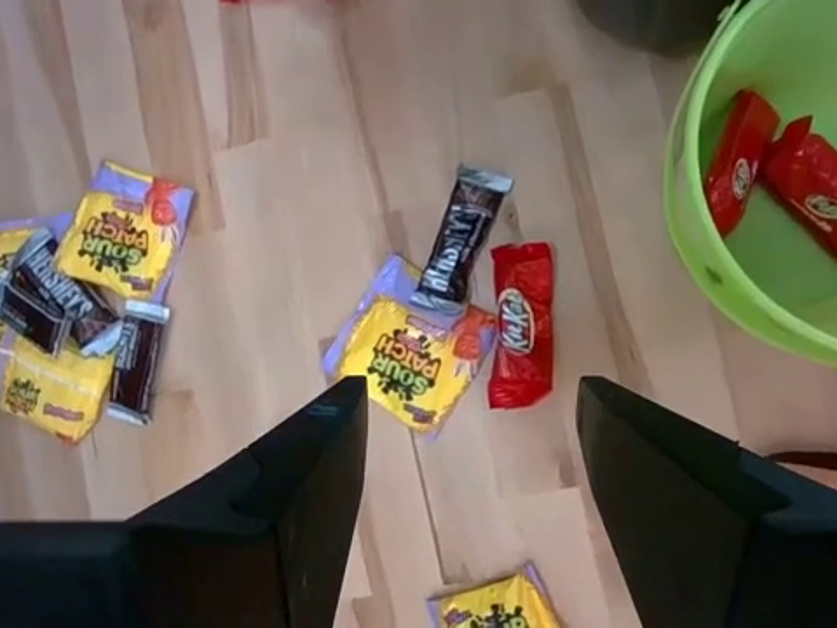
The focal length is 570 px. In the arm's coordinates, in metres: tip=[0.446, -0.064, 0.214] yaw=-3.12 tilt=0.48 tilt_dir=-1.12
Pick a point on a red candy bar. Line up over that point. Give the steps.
Red candy bar: at (518, 384)
Where the gripper would land: (534, 374)
Offset right in the picture ≈ -0.008 m
Offset up in the picture ≈ -0.006 m
Picture right, in the arm's axes = (cos(yaw), sin(yaw)) = (cos(-3.12), sin(-3.12)) = (-1.000, -0.022)
Picture up, in the arm's axes = (-sin(yaw), cos(yaw)) = (0.022, -1.000)
Move = offset right * picture right + offset up * picture up = -0.008 * (-1.000, -0.022) + (-0.006) * (0.022, -1.000) = (0.008, 0.006) m
New position = tip + move = (0.446, -0.064) + (0.008, 0.006) = (0.454, -0.058) m
Length of the move = sqrt(0.008^2 + 0.006^2) = 0.010 m
Already lined up (within 0.02 m)? 0.010 < 0.02, so yes
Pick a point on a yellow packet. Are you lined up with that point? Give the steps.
Yellow packet: at (124, 238)
Where the gripper would land: (534, 374)
Offset right in the picture ≈ -0.254 m
Offset up in the picture ≈ 0.085 m
Picture right, in the arm's axes = (cos(yaw), sin(yaw)) = (cos(-3.12), sin(-3.12)) = (-1.000, -0.022)
Picture up, in the arm's axes = (-sin(yaw), cos(yaw)) = (0.022, -1.000)
Move = offset right * picture right + offset up * picture up = -0.254 * (-1.000, -0.022) + 0.085 * (0.022, -1.000) = (0.256, -0.079) m
New position = tip + move = (0.446, -0.064) + (0.256, -0.079) = (0.702, -0.143) m
Length of the move = sqrt(0.256^2 + (-0.079)^2) = 0.268 m
Lined up (within 0.02 m)? 0.268 >= 0.02, so no
